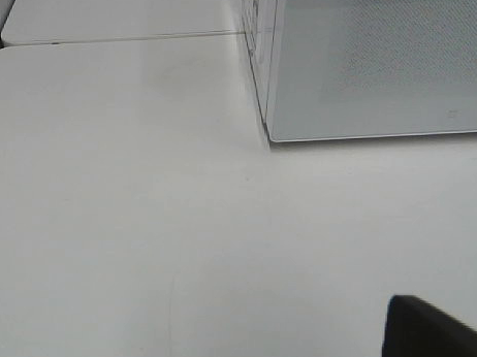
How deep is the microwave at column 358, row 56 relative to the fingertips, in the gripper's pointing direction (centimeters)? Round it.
38
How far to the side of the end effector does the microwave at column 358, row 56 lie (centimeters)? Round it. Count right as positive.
17
